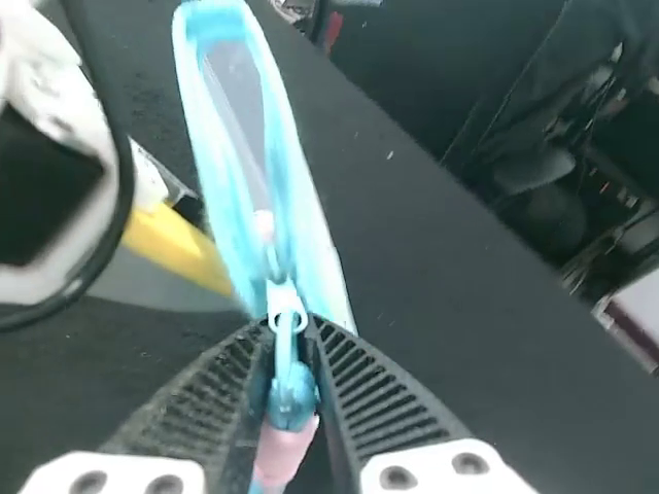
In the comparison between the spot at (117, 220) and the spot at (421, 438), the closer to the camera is the spot at (421, 438).
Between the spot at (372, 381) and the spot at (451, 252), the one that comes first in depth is the spot at (372, 381).
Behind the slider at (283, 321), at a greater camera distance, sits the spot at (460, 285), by 28 cm.
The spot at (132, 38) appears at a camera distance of 42 cm.
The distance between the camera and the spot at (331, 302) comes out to 15 cm.
